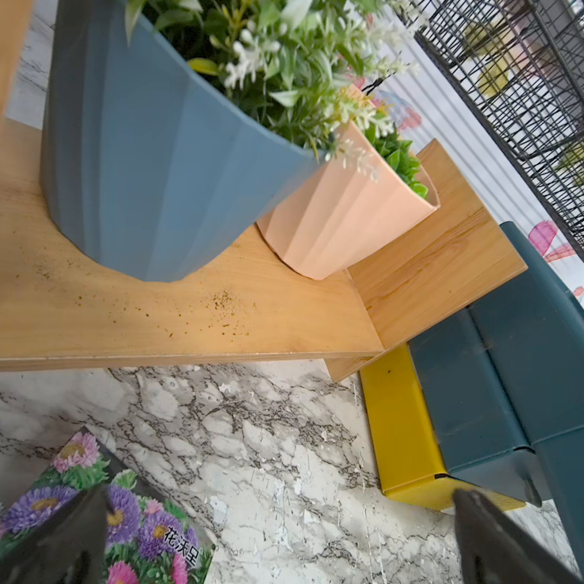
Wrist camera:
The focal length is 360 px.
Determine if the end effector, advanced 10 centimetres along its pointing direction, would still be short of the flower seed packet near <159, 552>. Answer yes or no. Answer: no
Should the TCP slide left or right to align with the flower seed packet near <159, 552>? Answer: left
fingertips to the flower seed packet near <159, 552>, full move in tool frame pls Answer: 6.7 centimetres to the left, 12.4 centimetres down, 6.2 centimetres forward
